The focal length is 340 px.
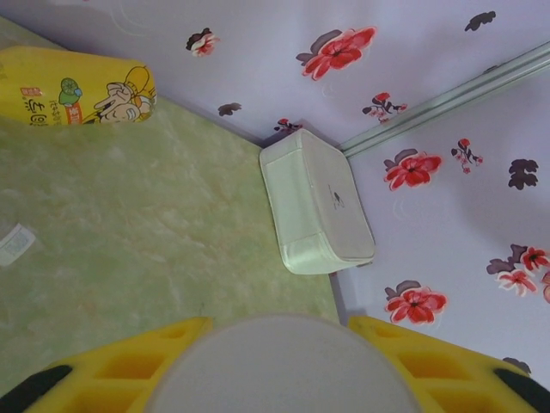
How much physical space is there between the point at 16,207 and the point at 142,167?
14.7 cm

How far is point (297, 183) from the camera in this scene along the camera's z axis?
0.587 metres

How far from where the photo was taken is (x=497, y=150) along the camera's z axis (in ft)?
2.071

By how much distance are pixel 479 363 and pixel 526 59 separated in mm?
738

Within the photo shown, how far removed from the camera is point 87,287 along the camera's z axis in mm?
310

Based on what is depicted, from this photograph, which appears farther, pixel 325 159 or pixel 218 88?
pixel 325 159

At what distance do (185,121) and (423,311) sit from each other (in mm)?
564

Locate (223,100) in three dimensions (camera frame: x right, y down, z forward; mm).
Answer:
(-85, -174, 554)

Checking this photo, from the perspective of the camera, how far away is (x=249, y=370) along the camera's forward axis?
67mm

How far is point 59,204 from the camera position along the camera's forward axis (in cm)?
31.6

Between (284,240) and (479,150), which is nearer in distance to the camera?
(284,240)

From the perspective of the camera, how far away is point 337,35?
1.574 ft

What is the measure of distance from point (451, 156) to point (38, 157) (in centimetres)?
68.3

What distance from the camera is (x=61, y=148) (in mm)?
337

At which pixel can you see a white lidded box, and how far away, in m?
[318, 202], 0.575 m

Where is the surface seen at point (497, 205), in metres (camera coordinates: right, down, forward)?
(0.410, -0.002, 0.618)

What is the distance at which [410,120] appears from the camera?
0.715 metres

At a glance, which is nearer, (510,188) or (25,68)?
(25,68)
